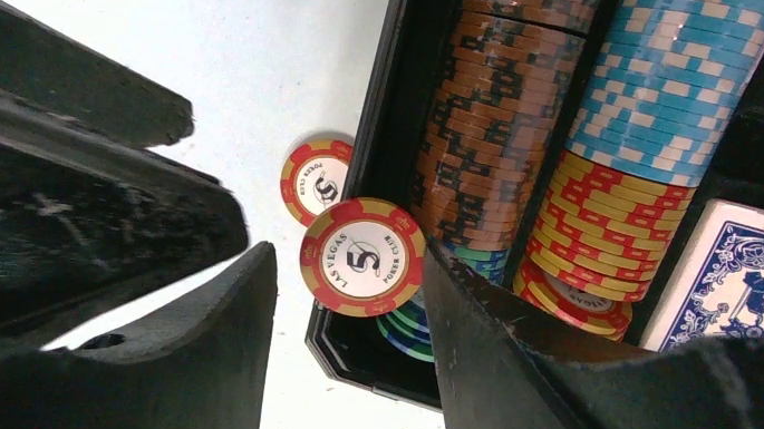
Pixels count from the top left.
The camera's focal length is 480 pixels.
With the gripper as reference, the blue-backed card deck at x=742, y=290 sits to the right.
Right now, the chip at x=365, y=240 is 0.007 m from the gripper tips.
